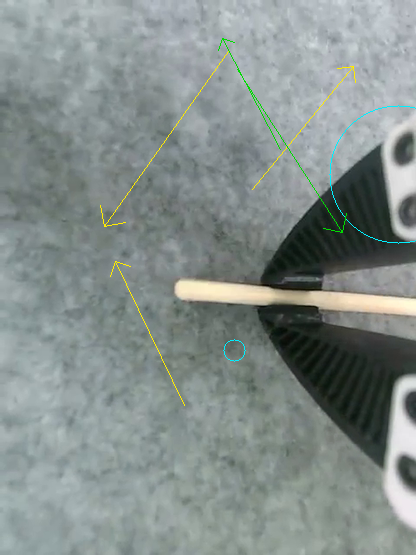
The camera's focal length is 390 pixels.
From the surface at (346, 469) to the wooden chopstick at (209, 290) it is 0.08 m.
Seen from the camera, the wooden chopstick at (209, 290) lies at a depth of 0.13 m.
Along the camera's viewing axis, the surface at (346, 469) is 0.14 m out.
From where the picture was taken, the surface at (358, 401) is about 0.09 m away.
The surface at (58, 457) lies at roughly 0.12 m from the camera.
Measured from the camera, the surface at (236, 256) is 0.14 m away.
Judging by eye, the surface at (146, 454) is 0.12 m from the camera.
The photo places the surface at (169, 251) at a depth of 0.13 m.
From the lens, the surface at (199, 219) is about 0.14 m away.
